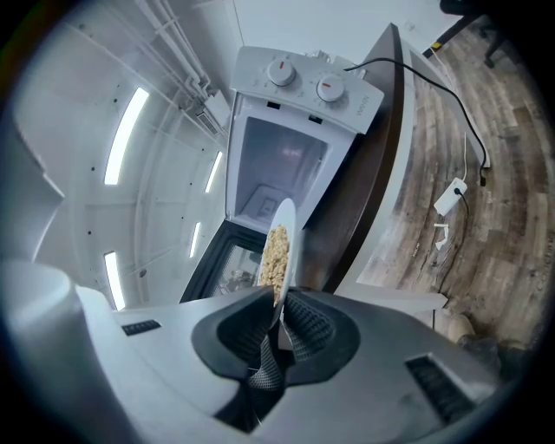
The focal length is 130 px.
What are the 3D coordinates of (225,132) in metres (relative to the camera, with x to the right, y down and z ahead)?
(-1.487, -2.449, 3.080)

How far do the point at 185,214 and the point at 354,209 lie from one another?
14.529ft

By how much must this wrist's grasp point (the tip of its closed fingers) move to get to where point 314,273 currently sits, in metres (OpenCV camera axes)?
(0.080, 0.055, 0.144)

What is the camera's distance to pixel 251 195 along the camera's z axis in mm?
498

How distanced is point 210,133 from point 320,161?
11.946 feet

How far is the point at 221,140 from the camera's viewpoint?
10.968ft

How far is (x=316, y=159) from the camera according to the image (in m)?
0.34

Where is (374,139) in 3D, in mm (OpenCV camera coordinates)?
(160, -136, 170)

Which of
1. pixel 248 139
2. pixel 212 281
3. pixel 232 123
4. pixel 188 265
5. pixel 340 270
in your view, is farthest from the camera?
pixel 188 265

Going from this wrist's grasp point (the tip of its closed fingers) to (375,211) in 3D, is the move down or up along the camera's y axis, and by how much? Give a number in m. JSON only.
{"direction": "up", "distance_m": 0.066}

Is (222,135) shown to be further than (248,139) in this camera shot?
Yes

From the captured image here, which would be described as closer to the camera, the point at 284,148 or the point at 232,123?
the point at 232,123

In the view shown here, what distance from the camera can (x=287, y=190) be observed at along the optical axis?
0.60 metres

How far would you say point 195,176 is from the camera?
10.946 ft

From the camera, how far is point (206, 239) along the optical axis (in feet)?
15.34

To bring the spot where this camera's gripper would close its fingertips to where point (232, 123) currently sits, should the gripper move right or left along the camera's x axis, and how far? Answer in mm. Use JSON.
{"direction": "left", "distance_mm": 85}

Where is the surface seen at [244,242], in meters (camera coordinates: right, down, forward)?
(-0.100, 0.065, 0.378)

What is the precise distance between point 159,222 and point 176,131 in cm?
218.0

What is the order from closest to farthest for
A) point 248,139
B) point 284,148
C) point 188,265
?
point 248,139 → point 284,148 → point 188,265

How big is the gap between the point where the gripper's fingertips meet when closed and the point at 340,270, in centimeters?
13.2

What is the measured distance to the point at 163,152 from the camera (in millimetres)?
1963

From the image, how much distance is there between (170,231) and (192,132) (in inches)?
107.16

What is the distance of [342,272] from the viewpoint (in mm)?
186

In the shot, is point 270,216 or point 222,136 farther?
point 222,136

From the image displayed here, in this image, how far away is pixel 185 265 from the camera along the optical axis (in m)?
4.13

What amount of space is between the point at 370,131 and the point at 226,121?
3903 millimetres

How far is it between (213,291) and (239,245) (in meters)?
0.14
